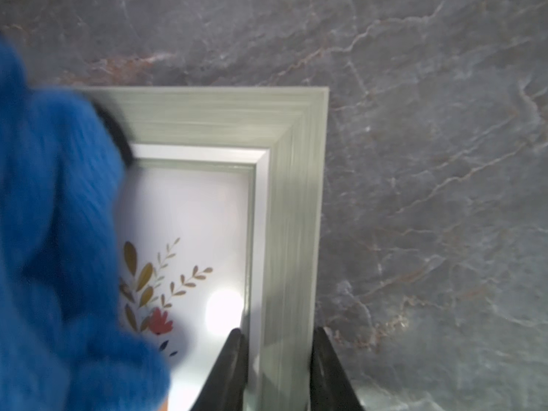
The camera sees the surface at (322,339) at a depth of 3.4 in.
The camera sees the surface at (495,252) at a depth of 3.5 in.
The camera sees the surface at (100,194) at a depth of 3.4 in.
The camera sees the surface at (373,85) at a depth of 3.5 in.
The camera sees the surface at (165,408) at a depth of 4.1 in.
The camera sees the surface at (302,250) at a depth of 3.3 in.
